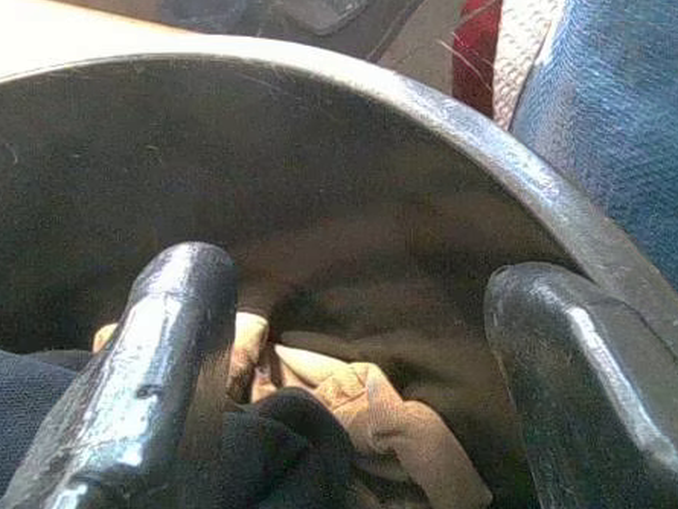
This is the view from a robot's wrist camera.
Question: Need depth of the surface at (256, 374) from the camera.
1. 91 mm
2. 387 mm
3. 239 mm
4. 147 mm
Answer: 3

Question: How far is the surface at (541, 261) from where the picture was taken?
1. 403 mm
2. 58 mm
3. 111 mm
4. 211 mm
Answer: 3

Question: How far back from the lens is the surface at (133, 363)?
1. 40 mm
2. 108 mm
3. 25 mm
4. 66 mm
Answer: 4

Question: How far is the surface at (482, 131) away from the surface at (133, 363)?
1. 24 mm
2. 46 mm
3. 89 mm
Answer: 3

